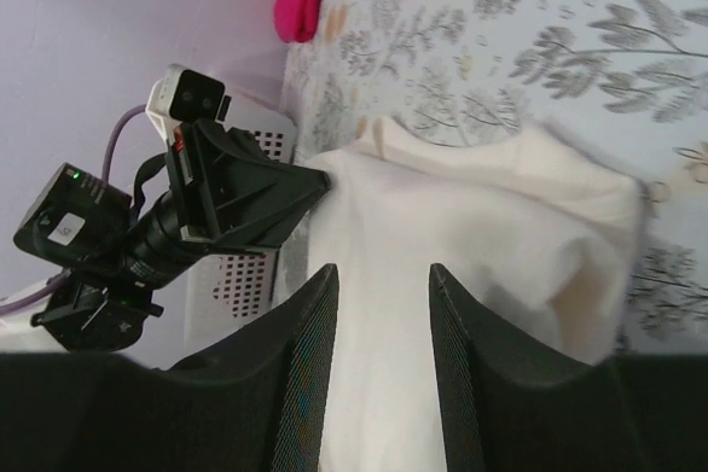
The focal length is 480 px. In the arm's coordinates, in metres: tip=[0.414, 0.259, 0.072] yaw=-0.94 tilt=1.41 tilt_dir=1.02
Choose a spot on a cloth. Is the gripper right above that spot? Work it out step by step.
Cloth: at (529, 222)
Spot straight below the gripper: (479, 280)
Offset right in the picture: about 0.023 m
Offset up in the picture: about 0.015 m
Picture right, in the arm's axes = (cos(yaw), sin(yaw)) = (cos(-0.94), sin(-0.94)) = (0.590, -0.808)
Picture up, in the arm's axes = (-sin(yaw), cos(yaw)) = (0.808, 0.590)
Move = offset right * picture right + offset up * picture up = 0.023 * (0.590, -0.808) + 0.015 * (0.808, 0.590) = (0.026, -0.010) m
Target = tip + move = (0.414, 0.259) + (0.026, -0.010) = (0.440, 0.249) m
Distance to move = sqrt(0.026^2 + (-0.010)^2) = 0.028 m
Lined up (within 0.02 m)? 0.028 >= 0.02, so no
